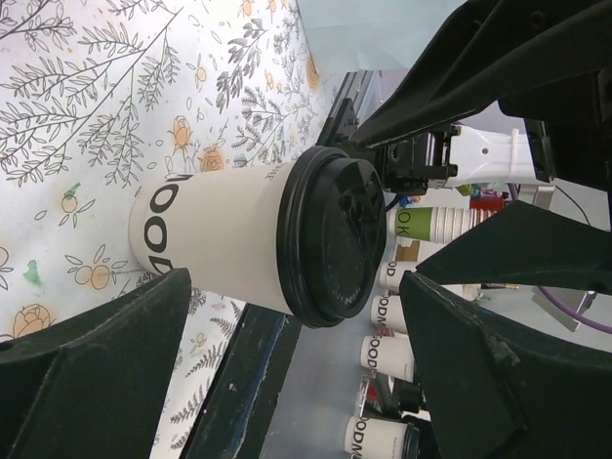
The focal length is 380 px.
Looking at this photo, what's the depth of the cream-white paper cup @ 214,250?
(A) 10.0 cm
(B) 3.0 cm
(C) 5.5 cm
(D) 18.1 cm
Answer: (D) 18.1 cm
Looking at this photo, what's the depth of the spot at 35,369?
(A) 6.2 cm
(B) 28.1 cm
(C) 13.2 cm
(D) 2.9 cm
Answer: (A) 6.2 cm
Looking at this photo, what's the depth of the spot at 281,197?
(A) 8.3 cm
(B) 16.0 cm
Answer: (B) 16.0 cm
Looking at this photo, what's the depth of the spot at 354,312?
(A) 2.2 cm
(B) 19.2 cm
(C) 4.5 cm
(D) 9.3 cm
Answer: (B) 19.2 cm
Looking at this photo, what's the depth of the spot at 293,218?
(A) 10.9 cm
(B) 15.6 cm
(C) 7.6 cm
Answer: (B) 15.6 cm
